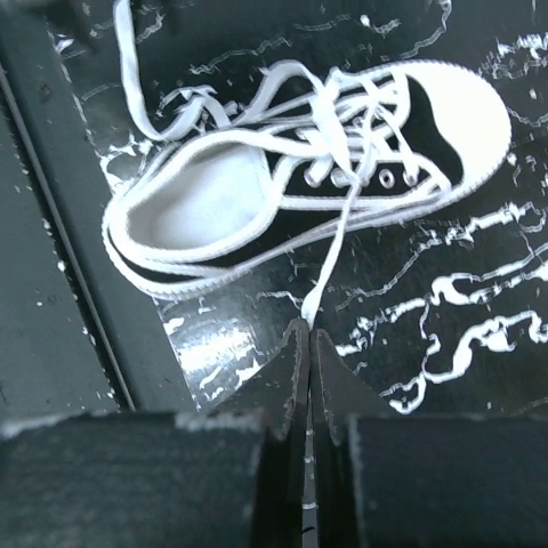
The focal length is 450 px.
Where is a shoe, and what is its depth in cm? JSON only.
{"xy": [385, 143], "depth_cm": 24.3}
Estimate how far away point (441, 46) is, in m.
0.302
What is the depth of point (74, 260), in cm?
28.5
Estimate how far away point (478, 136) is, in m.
0.258
